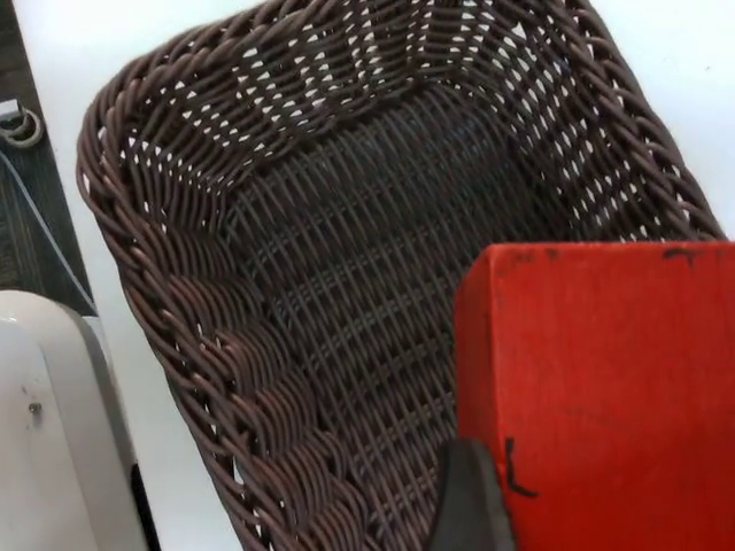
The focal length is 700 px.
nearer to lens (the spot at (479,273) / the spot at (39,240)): spot at (479,273)
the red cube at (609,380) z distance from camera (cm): 10.6
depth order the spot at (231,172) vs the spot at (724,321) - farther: spot at (231,172)
